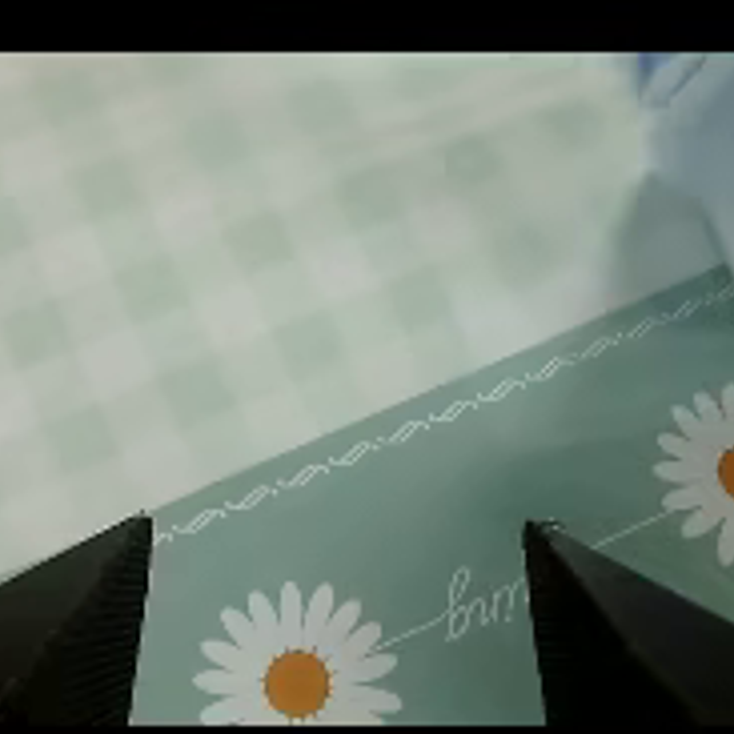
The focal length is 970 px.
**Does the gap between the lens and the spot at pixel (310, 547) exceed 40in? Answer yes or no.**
No

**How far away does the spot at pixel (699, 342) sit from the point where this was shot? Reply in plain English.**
The camera sees the spot at pixel (699, 342) at a depth of 64.2cm.

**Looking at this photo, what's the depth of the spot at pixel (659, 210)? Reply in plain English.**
The spot at pixel (659, 210) sits 66.7cm from the camera.

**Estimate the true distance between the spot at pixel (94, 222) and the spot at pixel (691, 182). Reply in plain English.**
The direct distance between the spot at pixel (94, 222) and the spot at pixel (691, 182) works out to 40.8cm.

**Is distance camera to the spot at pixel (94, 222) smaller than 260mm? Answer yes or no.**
No

